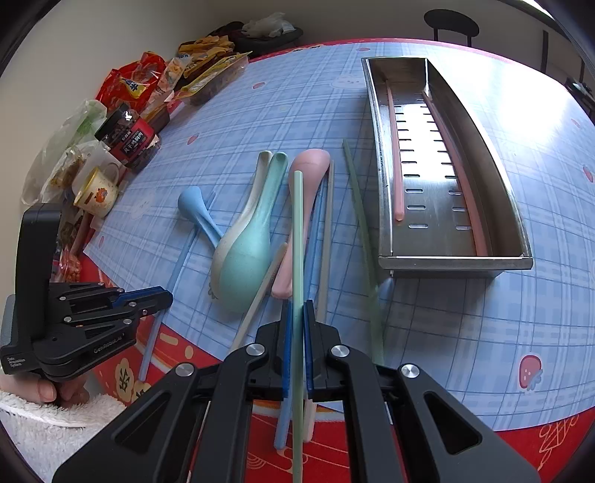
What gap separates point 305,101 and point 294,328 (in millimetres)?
284

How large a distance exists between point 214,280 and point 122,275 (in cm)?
20.1

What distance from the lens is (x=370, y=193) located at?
0.174 metres

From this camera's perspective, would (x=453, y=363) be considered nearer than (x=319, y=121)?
Yes

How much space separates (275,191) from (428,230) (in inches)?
5.20

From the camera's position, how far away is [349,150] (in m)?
0.197

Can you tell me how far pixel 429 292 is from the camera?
12.9 centimetres

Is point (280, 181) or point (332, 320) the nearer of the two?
point (332, 320)

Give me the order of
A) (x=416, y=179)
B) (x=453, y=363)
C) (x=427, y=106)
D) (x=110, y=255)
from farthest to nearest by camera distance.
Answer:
(x=110, y=255) > (x=427, y=106) > (x=416, y=179) > (x=453, y=363)

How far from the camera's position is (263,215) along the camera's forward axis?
188 mm

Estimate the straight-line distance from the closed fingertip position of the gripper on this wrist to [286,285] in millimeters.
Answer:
25

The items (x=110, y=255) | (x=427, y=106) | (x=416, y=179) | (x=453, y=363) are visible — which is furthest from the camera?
(x=110, y=255)

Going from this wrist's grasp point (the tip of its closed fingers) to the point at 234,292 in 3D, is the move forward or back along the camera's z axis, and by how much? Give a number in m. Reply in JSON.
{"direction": "forward", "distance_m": 0.031}

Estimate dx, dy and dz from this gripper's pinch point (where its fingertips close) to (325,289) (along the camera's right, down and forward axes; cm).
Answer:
(1.9, -0.8, 2.3)

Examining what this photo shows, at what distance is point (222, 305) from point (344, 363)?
0.131m

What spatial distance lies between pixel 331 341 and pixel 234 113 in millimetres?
364

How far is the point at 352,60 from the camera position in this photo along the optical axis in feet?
0.963

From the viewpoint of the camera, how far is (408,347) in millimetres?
120

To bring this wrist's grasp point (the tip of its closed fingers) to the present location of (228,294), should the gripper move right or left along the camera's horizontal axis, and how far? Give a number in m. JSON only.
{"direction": "left", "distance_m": 0.051}

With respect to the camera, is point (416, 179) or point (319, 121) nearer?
point (416, 179)

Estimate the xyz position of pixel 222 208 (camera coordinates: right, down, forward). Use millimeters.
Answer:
(-76, -39, 225)

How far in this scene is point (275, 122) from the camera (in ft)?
0.864

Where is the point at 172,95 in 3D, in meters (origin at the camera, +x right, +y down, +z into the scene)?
(-0.378, -0.464, 0.507)

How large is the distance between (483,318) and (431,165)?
13.1 cm

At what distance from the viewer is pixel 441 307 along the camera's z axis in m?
0.122

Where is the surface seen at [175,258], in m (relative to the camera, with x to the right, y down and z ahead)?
(-0.129, 0.012, 0.221)

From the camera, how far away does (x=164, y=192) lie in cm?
28.9
